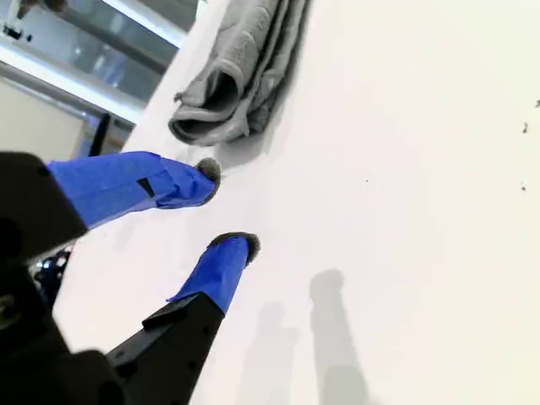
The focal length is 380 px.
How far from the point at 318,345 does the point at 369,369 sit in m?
0.029

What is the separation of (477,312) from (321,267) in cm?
7.4

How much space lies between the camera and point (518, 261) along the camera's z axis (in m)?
0.115

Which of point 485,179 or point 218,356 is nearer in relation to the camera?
point 485,179

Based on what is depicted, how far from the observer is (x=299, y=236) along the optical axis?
20.4 centimetres

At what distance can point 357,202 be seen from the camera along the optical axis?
180 mm

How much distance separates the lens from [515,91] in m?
0.138

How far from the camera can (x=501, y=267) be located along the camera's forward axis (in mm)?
118

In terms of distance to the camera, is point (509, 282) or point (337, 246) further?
point (337, 246)

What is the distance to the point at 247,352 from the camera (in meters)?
0.199

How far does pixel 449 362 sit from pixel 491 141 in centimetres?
7.8

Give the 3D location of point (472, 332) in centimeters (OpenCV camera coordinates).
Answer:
(6.1, 4.0, 11.7)

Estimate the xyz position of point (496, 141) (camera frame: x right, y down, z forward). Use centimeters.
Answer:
(7.9, -2.2, 13.6)

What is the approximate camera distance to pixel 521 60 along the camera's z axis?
14.0 cm

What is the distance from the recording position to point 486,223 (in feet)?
0.417

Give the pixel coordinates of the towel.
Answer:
(240, 68)

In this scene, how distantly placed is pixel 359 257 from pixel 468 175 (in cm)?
5.5
